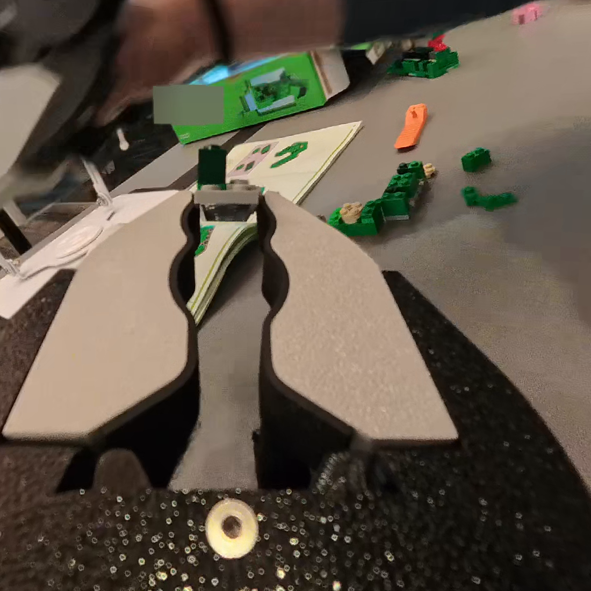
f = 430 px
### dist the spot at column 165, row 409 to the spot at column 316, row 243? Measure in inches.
2.1 inches

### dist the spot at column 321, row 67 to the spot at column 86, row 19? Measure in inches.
17.0 inches

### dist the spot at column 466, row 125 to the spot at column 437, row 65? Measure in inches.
6.1 inches

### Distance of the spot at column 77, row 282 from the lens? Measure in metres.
0.085 metres

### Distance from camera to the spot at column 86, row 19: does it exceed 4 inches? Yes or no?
yes

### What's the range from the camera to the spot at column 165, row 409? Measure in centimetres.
7.0 centimetres

